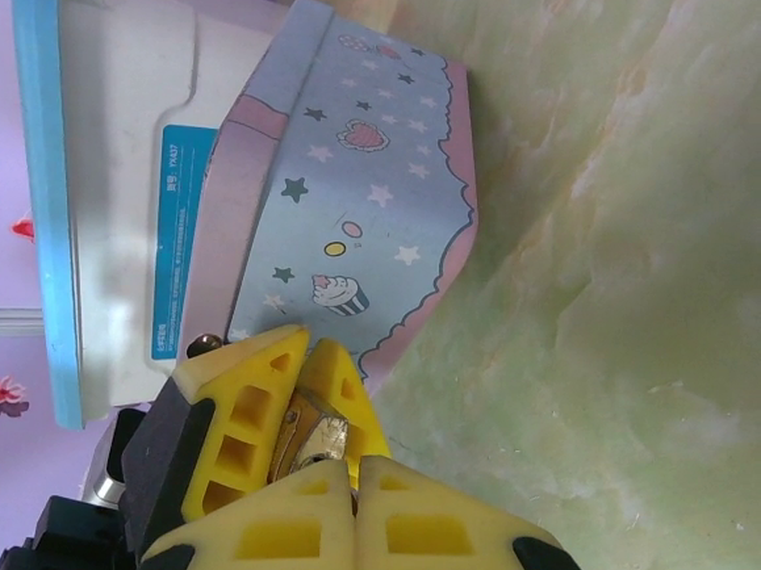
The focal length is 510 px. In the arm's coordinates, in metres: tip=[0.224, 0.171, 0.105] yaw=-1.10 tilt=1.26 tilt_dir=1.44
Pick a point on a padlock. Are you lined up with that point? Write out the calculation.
Padlock: pixel (316, 435)
Spot straight below the gripper: (706, 441)
Gap right in the image ≈ -0.030 m
Gap up in the image ≈ 0.005 m
Image right, in the arm's axes = (cos(yaw), sin(yaw)) = (cos(-1.10), sin(-1.10)) = (0.454, -0.891)
Image up, in the arm's axes = (-sin(yaw), cos(yaw)) = (0.891, 0.454)
Move = gap right × image right + gap up × image up = -0.030 × (0.454, -0.891) + 0.005 × (0.891, 0.454) = (-0.009, 0.029) m
Target = tip + move = (0.224, 0.171) + (-0.009, 0.029) = (0.215, 0.200) m
Distance to move = √((-0.009)² + 0.029²) = 0.030 m
Lined up (within 0.02 m)? 0.030 ≥ 0.02, so no
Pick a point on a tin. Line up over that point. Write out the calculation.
Tin: pixel (367, 193)
Spot straight below the gripper: (706, 441)
Gap right in the image ≈ -0.035 m
Gap up in the image ≈ 0.067 m
Image right, in the arm's axes = (cos(yaw), sin(yaw)) = (cos(-1.10), sin(-1.10)) = (0.454, -0.891)
Image up, in the arm's axes = (-sin(yaw), cos(yaw)) = (0.891, 0.454)
Move = gap right × image right + gap up × image up = -0.035 × (0.454, -0.891) + 0.067 × (0.891, 0.454) = (0.044, 0.062) m
Target = tip + move = (0.224, 0.171) + (0.044, 0.062) = (0.268, 0.233) m
Distance to move = √(0.044² + 0.062²) = 0.076 m
Lined up already (within 0.02 m)? 0.076 ≥ 0.02, so no
